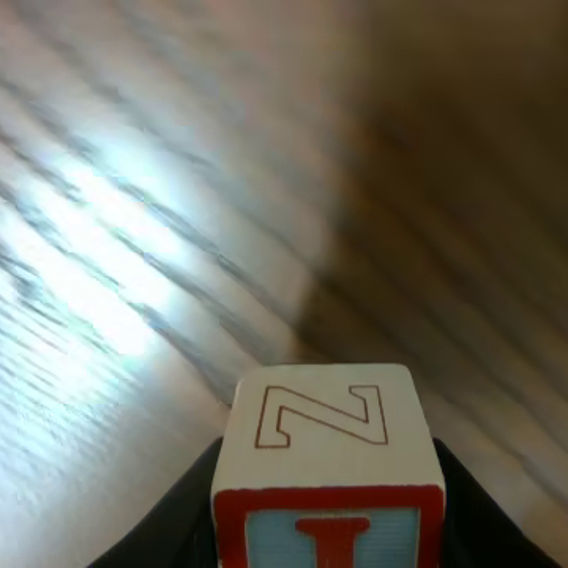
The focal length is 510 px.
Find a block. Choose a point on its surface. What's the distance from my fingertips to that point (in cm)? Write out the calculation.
Where the fingertips would meet: at (319, 465), depth ≈ 9.5 cm
Block: at (328, 489), depth ≈ 6.6 cm
Forward = object depth - fingertip depth = 6.6 - 9.5 = -2.9 cm
Right of the fingertips ≈ 0.1 cm
Down from the fingertips ≈ -0.7 cm
Total distance = sqrt(forward^2 + right^2 + down^2) = sqrt((-2.9)^2 + 0.1^2 + (-0.7)^2) = 3.0 cm
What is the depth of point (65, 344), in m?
0.12
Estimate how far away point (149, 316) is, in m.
0.11
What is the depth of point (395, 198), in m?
0.10
